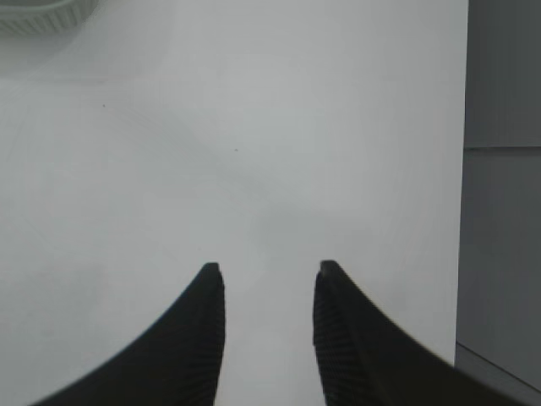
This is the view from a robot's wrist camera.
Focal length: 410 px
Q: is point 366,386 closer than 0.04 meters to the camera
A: Nope.
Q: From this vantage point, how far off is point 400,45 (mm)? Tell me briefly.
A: Point 400,45 appears at a camera distance of 373 millimeters.
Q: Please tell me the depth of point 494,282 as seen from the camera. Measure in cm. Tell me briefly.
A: Point 494,282 sits 63 centimeters from the camera.
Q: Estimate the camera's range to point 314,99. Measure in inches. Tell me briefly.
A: In camera coordinates, point 314,99 has a depth of 14 inches.
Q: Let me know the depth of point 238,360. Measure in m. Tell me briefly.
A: Seen from the camera, point 238,360 lies at a depth of 0.35 meters.
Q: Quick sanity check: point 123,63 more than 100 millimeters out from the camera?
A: Yep.
